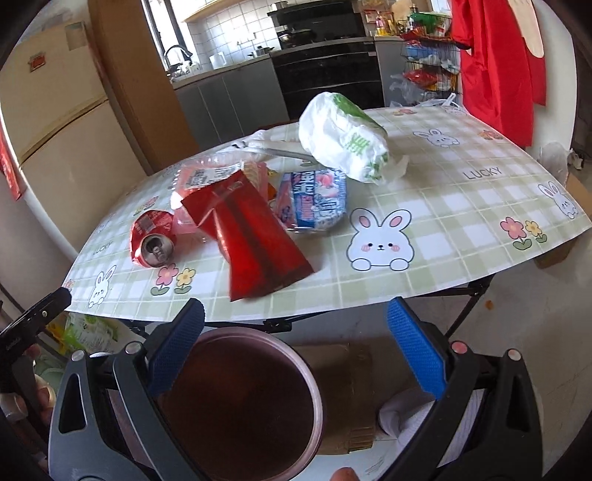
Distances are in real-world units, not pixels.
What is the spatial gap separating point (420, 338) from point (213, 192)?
24.9cm

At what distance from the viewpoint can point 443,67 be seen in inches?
35.33

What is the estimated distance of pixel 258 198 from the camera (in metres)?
0.251

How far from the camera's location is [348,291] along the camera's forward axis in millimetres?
203

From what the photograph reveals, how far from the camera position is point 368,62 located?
4.771 ft

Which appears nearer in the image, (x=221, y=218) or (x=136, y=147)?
(x=221, y=218)

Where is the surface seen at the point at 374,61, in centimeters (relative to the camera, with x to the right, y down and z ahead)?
(66.5, -150.0, 143.5)

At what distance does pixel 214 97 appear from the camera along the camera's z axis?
1.346 metres

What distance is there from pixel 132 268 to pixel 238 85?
1.958 metres

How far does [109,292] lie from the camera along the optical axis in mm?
289

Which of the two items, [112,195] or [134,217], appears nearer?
[134,217]

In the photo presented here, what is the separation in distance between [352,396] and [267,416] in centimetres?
20.3

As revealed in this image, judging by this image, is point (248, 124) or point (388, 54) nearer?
point (388, 54)

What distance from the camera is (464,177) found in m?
0.273

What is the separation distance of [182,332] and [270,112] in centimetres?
228.4

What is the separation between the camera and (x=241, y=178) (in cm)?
27.0

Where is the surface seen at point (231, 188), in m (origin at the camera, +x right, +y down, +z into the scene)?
(-0.077, -0.057, 0.256)

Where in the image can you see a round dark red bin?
[244,407]

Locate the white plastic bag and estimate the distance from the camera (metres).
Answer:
(344,143), 0.226 metres
